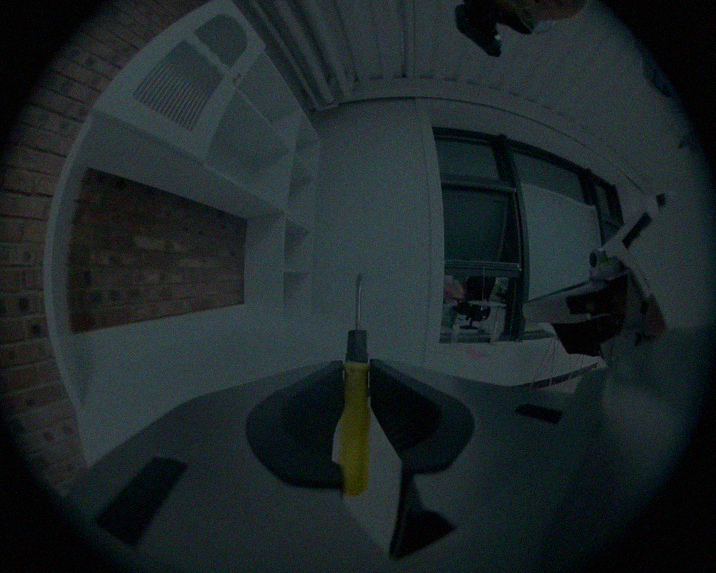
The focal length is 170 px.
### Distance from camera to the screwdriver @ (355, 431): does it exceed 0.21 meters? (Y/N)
N

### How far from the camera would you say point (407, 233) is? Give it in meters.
1.095

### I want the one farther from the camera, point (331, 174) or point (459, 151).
point (459, 151)

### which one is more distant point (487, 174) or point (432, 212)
point (487, 174)

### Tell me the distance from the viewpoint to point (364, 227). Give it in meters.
1.130

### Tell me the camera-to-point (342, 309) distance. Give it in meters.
1.164

